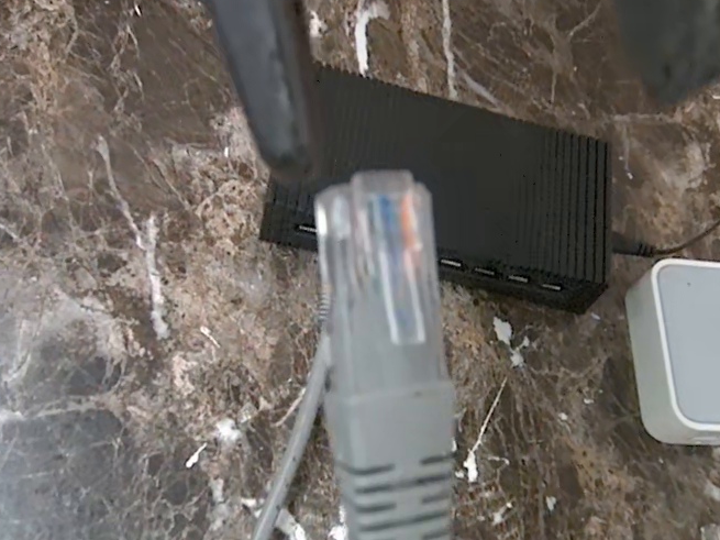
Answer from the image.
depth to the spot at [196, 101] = 0.32 m
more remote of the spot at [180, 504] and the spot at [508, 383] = the spot at [508, 383]
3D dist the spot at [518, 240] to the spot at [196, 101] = 0.14 m
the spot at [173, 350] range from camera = 0.27 m
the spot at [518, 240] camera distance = 0.29 m
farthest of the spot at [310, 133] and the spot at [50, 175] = the spot at [50, 175]
